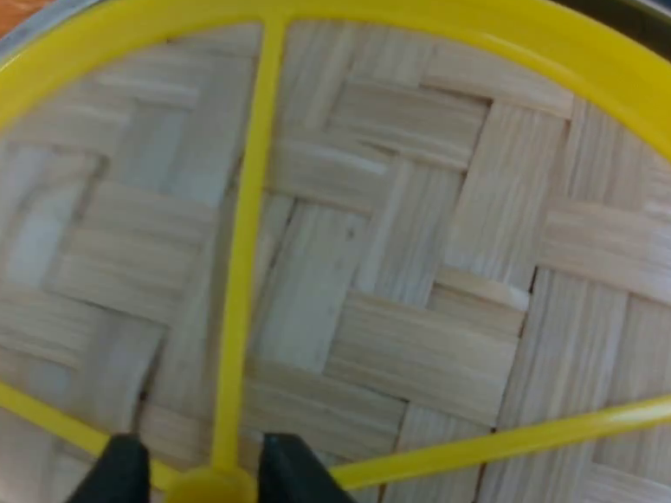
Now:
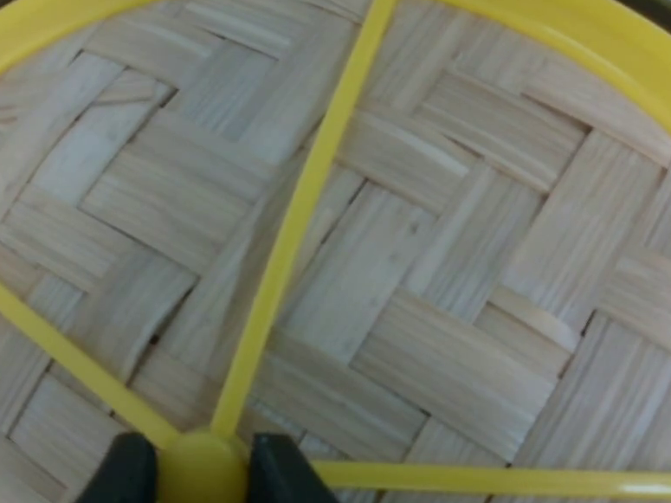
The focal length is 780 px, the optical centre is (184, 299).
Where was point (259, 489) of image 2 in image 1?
on the gripper
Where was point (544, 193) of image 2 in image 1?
[462, 171]
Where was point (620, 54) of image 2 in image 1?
[519, 31]
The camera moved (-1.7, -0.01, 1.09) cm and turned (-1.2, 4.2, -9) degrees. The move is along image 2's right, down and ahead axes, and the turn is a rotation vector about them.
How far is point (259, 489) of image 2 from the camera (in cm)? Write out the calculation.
In image 1: it moves with the camera, so can't triangulate
Depth by eye ~ 10.3 cm
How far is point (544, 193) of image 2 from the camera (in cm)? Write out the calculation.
In image 1: (462, 171)
Lens distortion: small
With the camera's turn undone = (462, 171) rotated by (1.2, -4.2, 9) degrees = (417, 197)
Disparity in x = 417 - 544 = -127 px
Pixels from centre = 417 - 184 = 233 px
Depth = (focal length * move right - pixels from centre * move ahead) / disparity = (780 * (-1.7) - 233 * 1.09) / (-127) = (-1326 - 253.97) / (-127) = -1579.97 / (-127) = 12.4 cm
